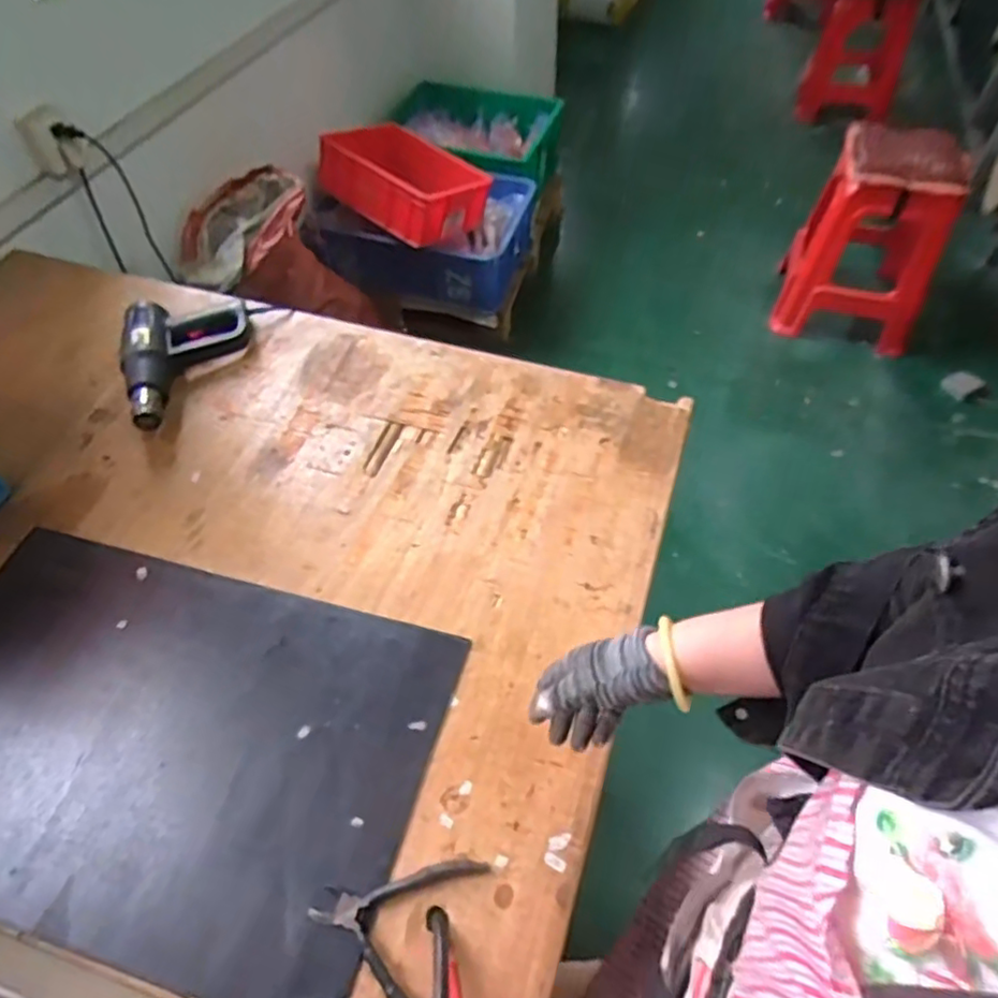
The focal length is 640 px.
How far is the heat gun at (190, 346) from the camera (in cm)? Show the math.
Opposite edges: (120, 340), (250, 340)
True size ≈ 18.9 cm
Apparent size = 250 - 120 = 130 px
Distance = focal length × true size / apparent size = 640 × 18.9 / 130 = 93.0 cm
